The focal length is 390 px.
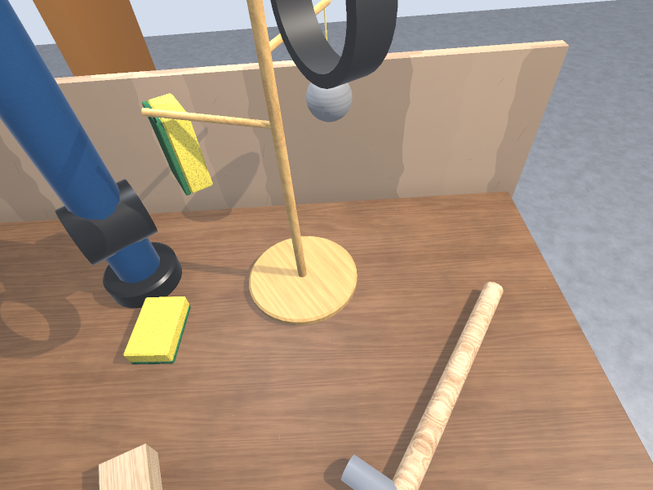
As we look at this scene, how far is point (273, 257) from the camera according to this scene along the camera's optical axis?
587 millimetres

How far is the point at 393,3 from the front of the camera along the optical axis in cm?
18.2

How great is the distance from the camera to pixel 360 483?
0.370m

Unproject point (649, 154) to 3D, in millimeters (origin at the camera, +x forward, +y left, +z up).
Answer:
(2204, -1846, 516)

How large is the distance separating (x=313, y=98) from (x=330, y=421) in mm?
373

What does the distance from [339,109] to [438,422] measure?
14.37 inches

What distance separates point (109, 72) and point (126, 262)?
1.297 m

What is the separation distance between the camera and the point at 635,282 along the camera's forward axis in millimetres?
1629

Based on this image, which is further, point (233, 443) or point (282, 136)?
point (233, 443)

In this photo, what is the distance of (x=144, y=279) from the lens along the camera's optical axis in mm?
546

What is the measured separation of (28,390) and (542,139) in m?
2.677

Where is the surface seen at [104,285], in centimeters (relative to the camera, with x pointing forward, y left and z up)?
(54.7, 31.5, -5.7)

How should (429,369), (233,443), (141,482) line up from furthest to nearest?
(429,369) → (233,443) → (141,482)

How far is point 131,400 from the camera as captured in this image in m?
0.464

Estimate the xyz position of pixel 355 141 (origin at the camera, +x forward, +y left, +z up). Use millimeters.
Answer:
(597, -45, 160)

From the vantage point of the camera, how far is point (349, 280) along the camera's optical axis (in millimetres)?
549

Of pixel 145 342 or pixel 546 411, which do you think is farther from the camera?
pixel 145 342

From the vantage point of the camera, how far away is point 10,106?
0.357 metres

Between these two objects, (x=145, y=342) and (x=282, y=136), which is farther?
(x=145, y=342)

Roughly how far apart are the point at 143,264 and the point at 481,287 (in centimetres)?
47.3

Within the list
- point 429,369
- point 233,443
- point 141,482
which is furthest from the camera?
point 429,369

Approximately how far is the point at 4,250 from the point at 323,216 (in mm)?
547

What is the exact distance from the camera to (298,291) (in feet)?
1.777
